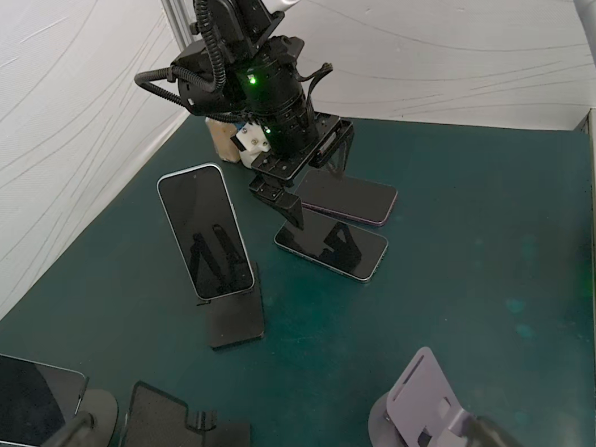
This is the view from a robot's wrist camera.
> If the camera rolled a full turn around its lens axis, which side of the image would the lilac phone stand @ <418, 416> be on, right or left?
Right
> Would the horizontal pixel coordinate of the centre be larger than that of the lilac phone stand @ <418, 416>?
No
